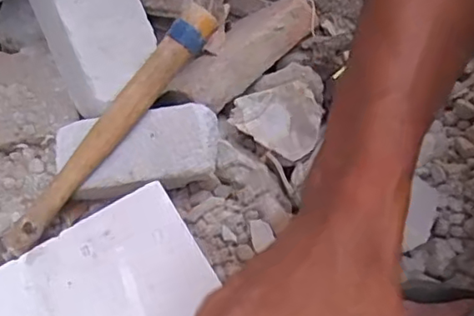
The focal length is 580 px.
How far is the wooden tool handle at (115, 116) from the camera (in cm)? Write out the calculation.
Edges: (207, 11), (17, 254)
Actual size ≈ 30.4 cm
Apparent size = √((207 - 17)² + (254 - 11)²) = 308 px
Depth = focal length · actual size / apparent size = 580 · 30.4 / 308 = 57.2 cm
